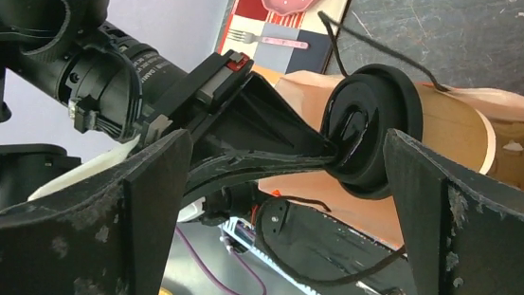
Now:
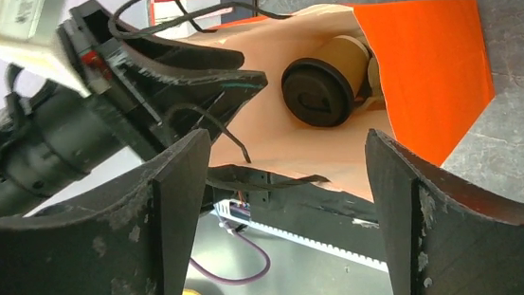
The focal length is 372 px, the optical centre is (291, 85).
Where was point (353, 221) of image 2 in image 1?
[357, 283]
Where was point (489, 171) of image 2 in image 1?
hidden
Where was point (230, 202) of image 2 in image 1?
[238, 220]
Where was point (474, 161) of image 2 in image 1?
hidden
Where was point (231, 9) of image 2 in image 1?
[306, 45]
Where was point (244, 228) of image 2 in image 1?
[244, 250]
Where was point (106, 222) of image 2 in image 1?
on the gripper
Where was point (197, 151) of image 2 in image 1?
on the gripper
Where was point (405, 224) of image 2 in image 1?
on the gripper
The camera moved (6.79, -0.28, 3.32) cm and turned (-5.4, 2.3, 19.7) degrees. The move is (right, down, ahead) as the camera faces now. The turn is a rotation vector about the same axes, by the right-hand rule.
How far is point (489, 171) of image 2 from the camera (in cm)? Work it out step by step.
In image 1: hidden, so can't triangulate
Estimated depth: about 41.7 cm
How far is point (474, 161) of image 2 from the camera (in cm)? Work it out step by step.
In image 1: hidden, so can't triangulate
Estimated depth: about 42.6 cm
